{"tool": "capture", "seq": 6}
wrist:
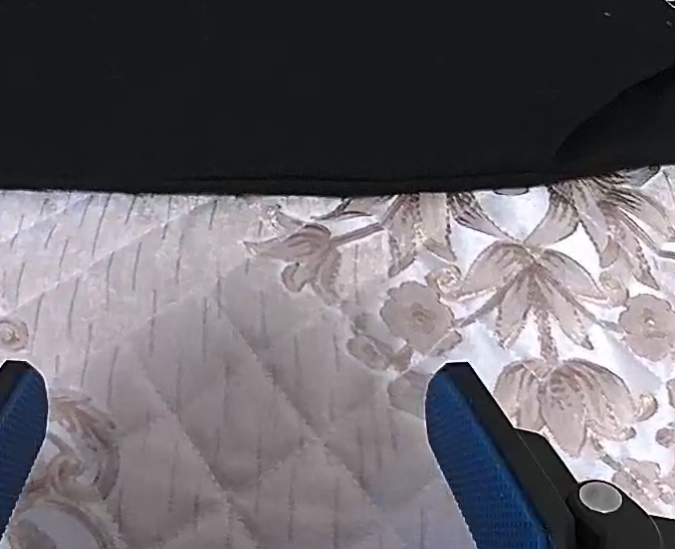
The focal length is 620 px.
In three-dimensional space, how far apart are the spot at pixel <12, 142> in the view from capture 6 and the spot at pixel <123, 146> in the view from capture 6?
approx. 0.052 m
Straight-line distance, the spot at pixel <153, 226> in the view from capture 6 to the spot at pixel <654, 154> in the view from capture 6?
approx. 0.191 m
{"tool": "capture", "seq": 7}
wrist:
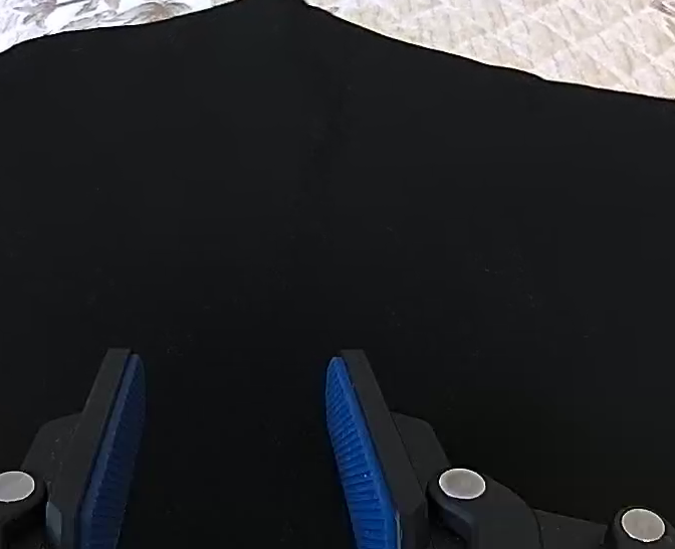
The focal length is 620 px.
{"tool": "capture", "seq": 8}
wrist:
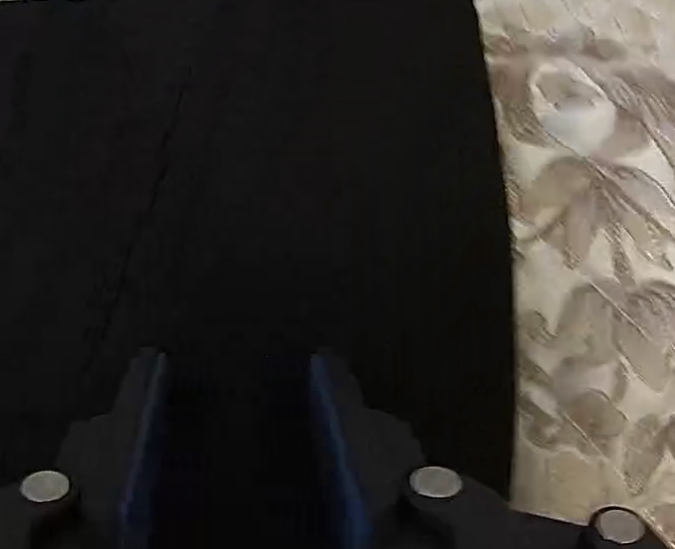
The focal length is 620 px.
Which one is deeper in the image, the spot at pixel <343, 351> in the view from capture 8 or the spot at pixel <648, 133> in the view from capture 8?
the spot at pixel <648, 133> in the view from capture 8
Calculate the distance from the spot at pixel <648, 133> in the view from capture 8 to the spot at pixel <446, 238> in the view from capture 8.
approx. 0.085 m
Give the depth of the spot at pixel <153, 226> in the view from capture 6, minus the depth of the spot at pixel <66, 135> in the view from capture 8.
0.036 m
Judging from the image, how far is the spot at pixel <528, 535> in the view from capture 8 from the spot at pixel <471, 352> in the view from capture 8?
approx. 0.059 m
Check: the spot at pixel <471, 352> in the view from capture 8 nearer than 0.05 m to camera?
no
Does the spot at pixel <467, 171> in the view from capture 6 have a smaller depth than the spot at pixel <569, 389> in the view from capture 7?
no
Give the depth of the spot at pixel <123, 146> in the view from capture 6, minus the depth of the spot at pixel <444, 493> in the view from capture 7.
0.138 m
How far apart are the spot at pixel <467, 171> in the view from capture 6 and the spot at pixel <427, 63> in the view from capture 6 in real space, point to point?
approx. 0.057 m
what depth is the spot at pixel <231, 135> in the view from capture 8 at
approx. 0.167 m
